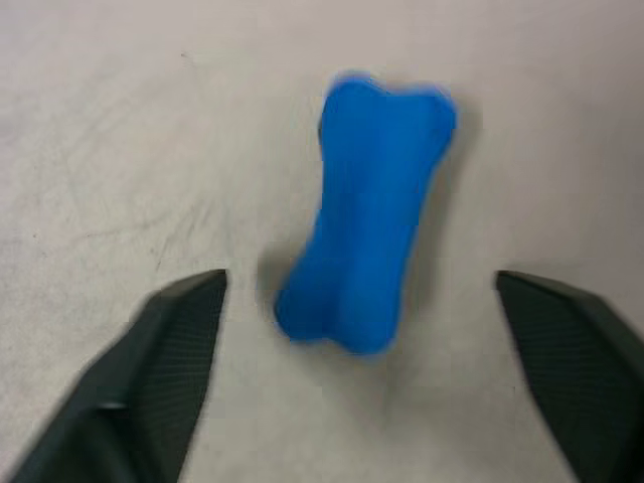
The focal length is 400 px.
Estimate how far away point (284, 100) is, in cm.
12.0
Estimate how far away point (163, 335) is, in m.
0.066
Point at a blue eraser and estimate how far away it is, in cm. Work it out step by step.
Location: (385, 138)
Edge pixels: (334, 340), (395, 90)
Apparent size = sqrt((395 - 334)^2 + (340 - 90)^2) = 257 px
True size ≈ 6.6 cm
Depth = focal length * true size / apparent size = 400 * 6.6 / 257 = 10.3 cm
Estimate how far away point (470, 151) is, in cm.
11.2
